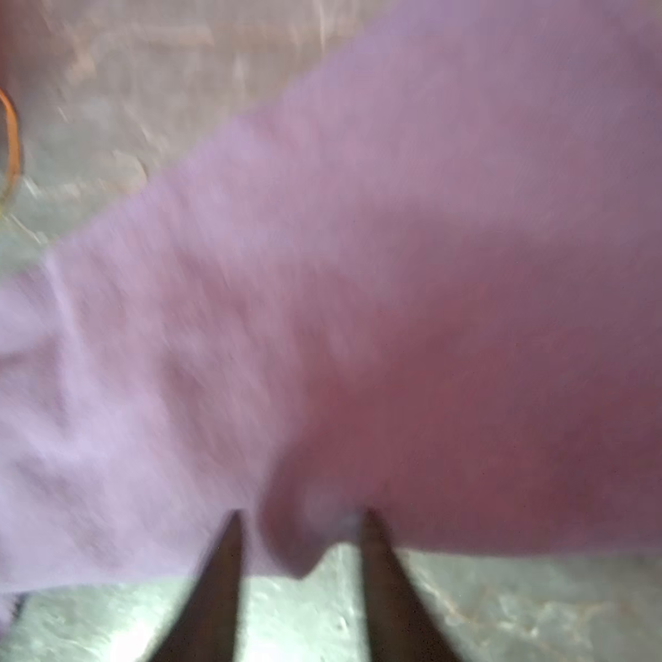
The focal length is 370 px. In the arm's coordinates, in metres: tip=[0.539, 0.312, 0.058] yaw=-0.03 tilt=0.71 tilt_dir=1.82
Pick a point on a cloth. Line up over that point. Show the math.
Cloth: at (465, 302)
Spot straight below the gripper: (308, 510)
Offset right in the picture ≈ 0.053 m
Offset up in the picture ≈ 0.063 m
Picture right, in the arm's axes = (cos(yaw), sin(yaw)) = (cos(-0.03), sin(-0.03)) = (1.000, -0.030)
Picture up, in the arm's axes = (-sin(yaw), cos(yaw)) = (0.030, 1.000)
Move = offset right * picture right + offset up * picture up = 0.053 * (1.000, -0.030) + 0.063 * (0.030, 1.000) = (0.055, 0.061) m
Target = tip + move = (0.539, 0.312) + (0.055, 0.061) = (0.594, 0.373) m
Length of the move = sqrt(0.055^2 + 0.061^2) = 0.082 m
Lined up already (within 0.02 m)? 0.082 >= 0.02, so no
